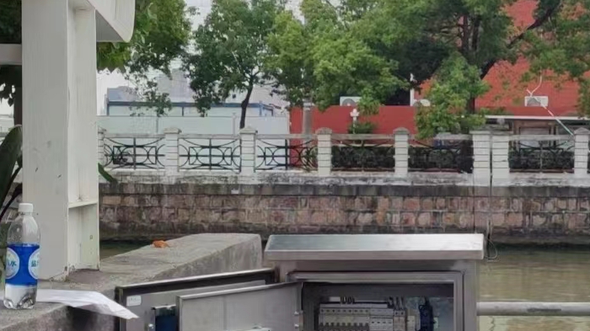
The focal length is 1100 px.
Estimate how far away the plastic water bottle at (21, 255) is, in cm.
257.8
